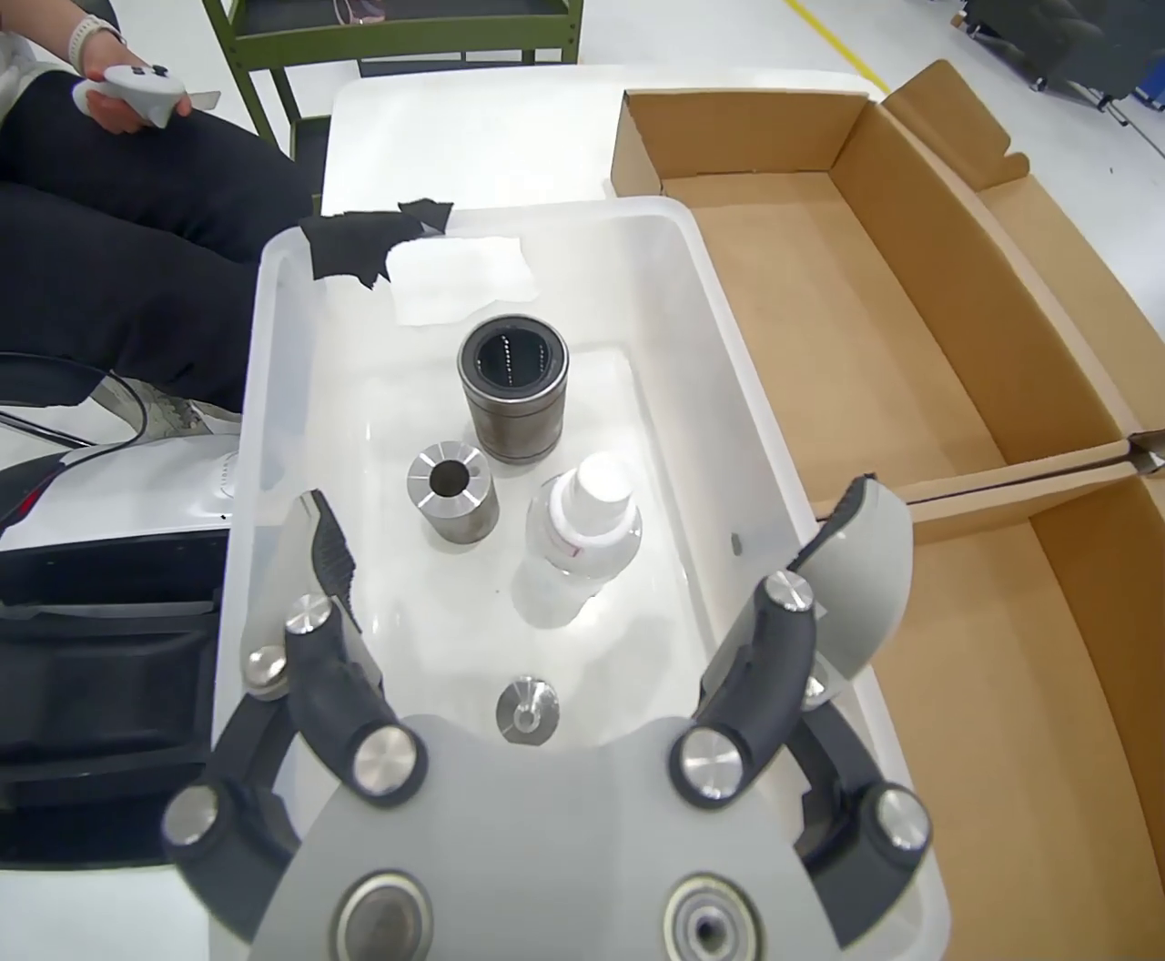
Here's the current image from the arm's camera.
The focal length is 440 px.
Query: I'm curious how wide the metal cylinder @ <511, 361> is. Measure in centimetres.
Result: Around 4.6 cm
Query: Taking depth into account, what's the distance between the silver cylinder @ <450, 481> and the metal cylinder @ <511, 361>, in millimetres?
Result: Around 68 mm
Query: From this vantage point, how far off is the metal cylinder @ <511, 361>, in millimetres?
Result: Around 219 mm
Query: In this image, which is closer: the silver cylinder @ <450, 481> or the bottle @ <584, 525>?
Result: The bottle
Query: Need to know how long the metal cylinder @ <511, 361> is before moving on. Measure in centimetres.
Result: Around 7.7 cm
